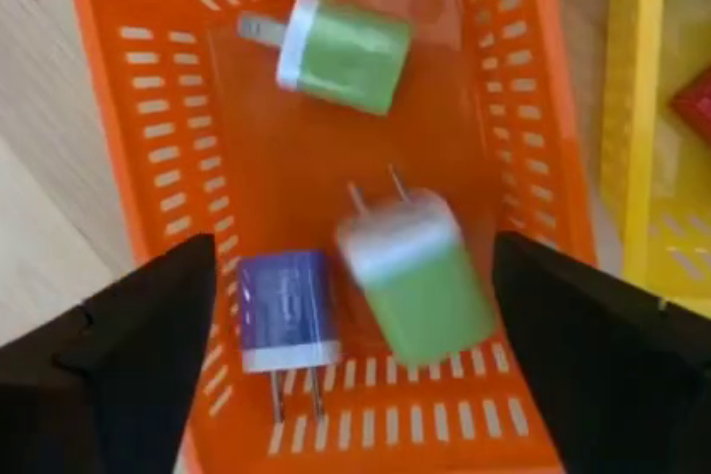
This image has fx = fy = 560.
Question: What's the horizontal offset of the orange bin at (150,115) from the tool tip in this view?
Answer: Roughly 56 millimeters to the left for the orange bin at (150,115).

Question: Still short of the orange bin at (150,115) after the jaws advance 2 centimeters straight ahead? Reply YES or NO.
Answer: YES.

